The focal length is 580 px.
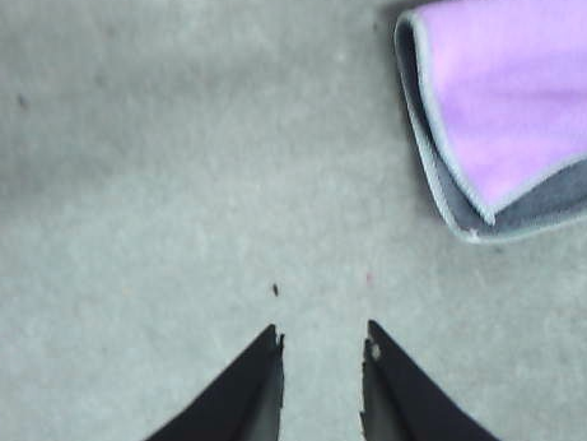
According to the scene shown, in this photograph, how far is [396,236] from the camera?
0.269 metres

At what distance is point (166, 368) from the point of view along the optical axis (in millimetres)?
247

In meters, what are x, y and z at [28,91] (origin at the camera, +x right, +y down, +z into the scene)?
(-0.101, -0.049, 0.225)

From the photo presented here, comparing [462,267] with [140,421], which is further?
[462,267]

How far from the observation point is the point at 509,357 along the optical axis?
29.0 cm

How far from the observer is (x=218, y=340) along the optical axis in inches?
9.89

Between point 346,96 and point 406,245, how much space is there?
75 millimetres

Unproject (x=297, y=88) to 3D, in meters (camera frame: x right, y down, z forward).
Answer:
(0.002, -0.058, 0.251)

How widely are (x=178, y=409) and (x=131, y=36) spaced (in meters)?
0.155

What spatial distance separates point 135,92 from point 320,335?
0.430 ft

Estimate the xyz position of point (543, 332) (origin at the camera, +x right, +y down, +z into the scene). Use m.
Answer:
(0.128, 0.057, 0.294)

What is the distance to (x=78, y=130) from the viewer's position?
23.1cm

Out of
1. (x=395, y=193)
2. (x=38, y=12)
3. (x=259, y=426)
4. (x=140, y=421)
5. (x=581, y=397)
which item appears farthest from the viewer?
(x=581, y=397)

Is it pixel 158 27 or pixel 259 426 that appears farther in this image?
pixel 158 27

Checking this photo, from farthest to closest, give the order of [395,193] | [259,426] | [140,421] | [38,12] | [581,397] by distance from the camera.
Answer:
[581,397], [395,193], [140,421], [38,12], [259,426]

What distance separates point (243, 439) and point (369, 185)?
18.9 cm

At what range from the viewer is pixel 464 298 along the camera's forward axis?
0.921 feet

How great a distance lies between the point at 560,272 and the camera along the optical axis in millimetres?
294

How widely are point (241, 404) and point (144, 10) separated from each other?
18.7 cm

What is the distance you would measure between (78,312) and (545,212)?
0.707 ft

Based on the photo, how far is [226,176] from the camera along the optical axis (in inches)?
9.72

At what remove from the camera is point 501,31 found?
0.256 m
